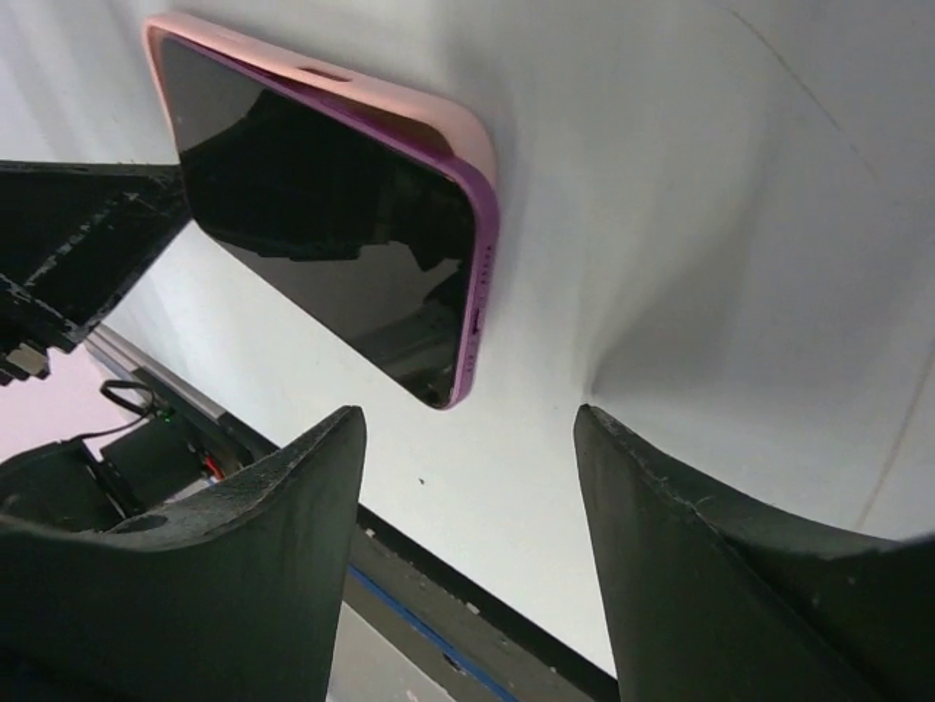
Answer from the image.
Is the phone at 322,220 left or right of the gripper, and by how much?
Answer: 4.5 cm to the left
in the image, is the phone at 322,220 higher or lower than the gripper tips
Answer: higher
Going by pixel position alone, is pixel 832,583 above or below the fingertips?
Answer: below
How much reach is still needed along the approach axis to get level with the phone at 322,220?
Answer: 6.1 cm
